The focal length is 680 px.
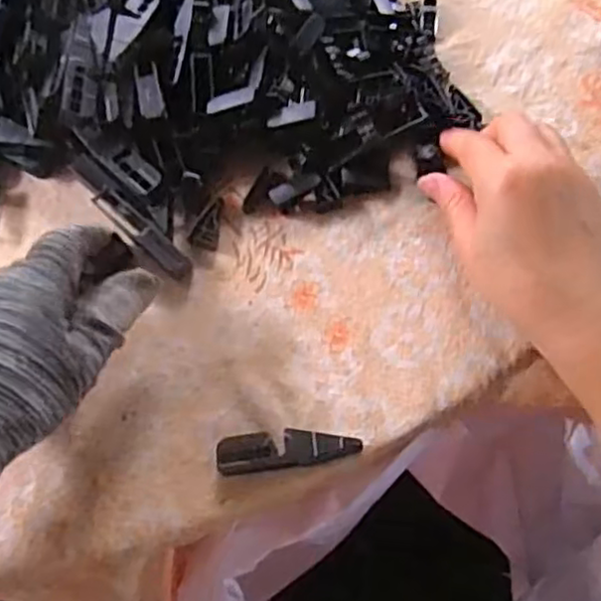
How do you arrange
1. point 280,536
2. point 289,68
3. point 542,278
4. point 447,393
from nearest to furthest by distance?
1. point 542,278
2. point 447,393
3. point 289,68
4. point 280,536

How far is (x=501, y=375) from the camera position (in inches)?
13.28

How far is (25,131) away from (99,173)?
0.05 meters

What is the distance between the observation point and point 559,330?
303mm

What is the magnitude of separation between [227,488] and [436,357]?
4.63 inches

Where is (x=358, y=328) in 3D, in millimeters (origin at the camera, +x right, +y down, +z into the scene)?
(31, 14, 353)

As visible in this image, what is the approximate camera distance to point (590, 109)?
0.39 m

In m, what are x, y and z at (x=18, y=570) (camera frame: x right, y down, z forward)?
(-0.120, 0.117, 0.326)

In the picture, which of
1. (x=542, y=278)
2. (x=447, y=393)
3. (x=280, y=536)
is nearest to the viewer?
(x=542, y=278)

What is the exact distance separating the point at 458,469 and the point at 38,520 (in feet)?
1.64

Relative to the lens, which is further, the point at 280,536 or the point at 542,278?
the point at 280,536

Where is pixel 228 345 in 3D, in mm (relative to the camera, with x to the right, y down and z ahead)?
(-35, 22, 360)

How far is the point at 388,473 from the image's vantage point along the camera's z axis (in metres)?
0.51

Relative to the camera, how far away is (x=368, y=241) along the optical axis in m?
0.37

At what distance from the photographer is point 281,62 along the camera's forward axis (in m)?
0.37

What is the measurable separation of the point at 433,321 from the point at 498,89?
0.16 meters

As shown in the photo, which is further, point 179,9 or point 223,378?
point 179,9

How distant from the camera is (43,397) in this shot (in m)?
0.29

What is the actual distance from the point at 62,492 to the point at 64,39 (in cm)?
24.3

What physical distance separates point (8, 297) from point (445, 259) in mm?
209

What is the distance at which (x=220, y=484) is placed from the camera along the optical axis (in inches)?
12.96

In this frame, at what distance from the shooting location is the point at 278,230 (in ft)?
1.25

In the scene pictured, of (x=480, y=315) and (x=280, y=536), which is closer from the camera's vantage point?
(x=480, y=315)
